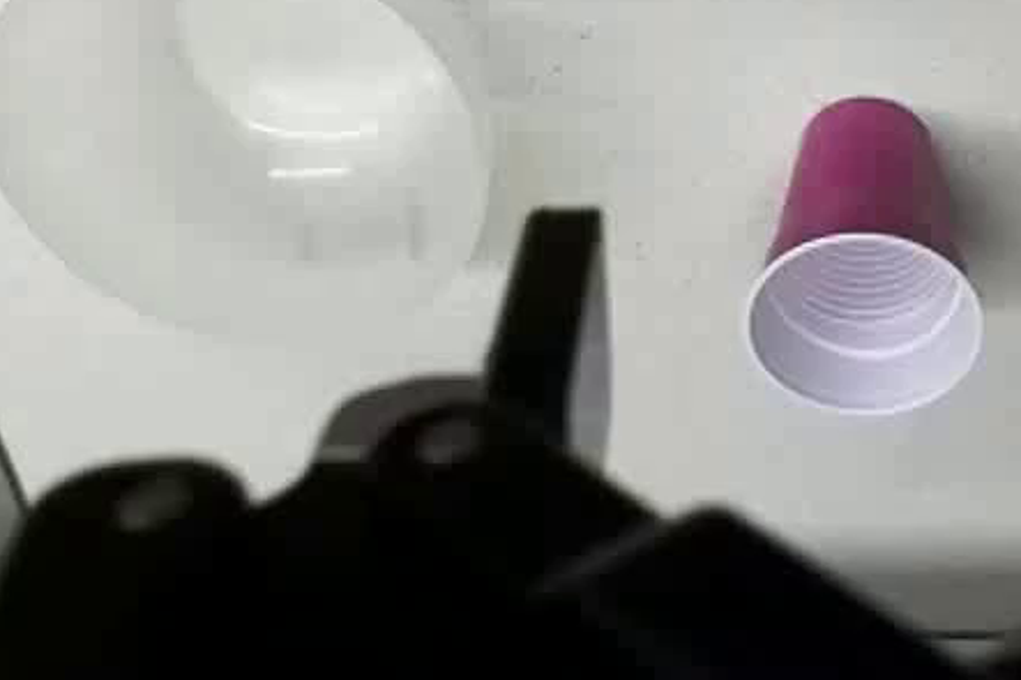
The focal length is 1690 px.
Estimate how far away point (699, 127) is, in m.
0.74
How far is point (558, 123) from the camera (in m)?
0.74
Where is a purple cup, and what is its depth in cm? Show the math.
Location: (867, 176)
Edges: (864, 97), (864, 413)
Size in the image = 413 − 97 = 316 px
Actual size ≈ 13.2 cm
Distance from the camera = focal length × actual size ÷ size in the image = 1690 × 13.2 ÷ 316 = 70.6 cm
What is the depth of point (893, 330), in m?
0.69
